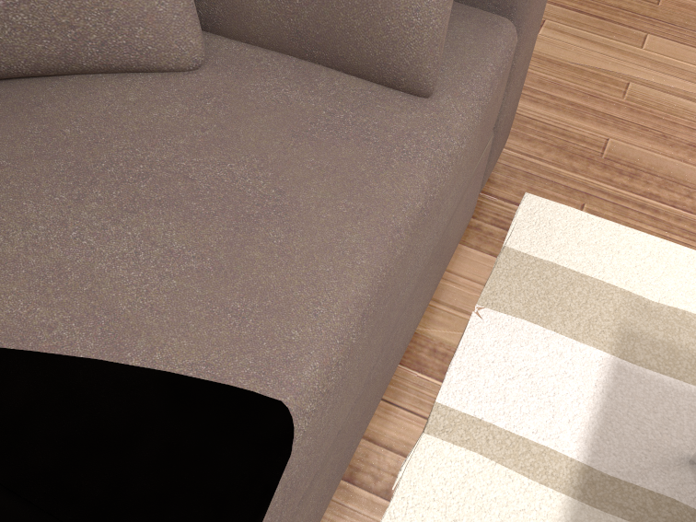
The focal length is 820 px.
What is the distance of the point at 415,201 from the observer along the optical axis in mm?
1086

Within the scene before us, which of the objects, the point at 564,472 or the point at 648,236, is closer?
the point at 564,472

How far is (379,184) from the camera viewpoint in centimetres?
108

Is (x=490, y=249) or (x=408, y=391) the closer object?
(x=408, y=391)

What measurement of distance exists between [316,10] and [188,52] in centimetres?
19

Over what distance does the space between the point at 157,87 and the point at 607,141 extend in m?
1.27

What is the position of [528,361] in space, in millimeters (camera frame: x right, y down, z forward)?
(351, 194, 1579)

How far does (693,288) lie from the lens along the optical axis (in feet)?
5.62

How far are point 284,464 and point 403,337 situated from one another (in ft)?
1.27

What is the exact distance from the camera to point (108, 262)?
0.95 m

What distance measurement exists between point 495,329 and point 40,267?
3.10 ft

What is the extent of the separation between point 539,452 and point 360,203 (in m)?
0.66

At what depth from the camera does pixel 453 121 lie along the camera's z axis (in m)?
1.19

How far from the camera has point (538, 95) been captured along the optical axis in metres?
2.11

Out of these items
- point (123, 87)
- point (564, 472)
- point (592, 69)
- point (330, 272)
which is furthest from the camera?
point (592, 69)

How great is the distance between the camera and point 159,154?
3.48 ft

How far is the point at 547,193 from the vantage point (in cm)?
188

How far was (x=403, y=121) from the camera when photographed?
1.16 metres

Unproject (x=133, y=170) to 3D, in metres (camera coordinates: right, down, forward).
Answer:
(-0.27, -0.11, 1.04)

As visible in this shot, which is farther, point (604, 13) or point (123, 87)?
point (604, 13)

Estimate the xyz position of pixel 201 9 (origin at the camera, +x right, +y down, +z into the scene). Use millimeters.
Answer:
(-215, -369, 1193)

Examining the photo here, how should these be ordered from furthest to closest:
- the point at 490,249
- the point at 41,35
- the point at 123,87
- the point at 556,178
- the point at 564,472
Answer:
the point at 556,178
the point at 490,249
the point at 564,472
the point at 123,87
the point at 41,35

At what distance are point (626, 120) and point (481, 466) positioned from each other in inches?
42.5
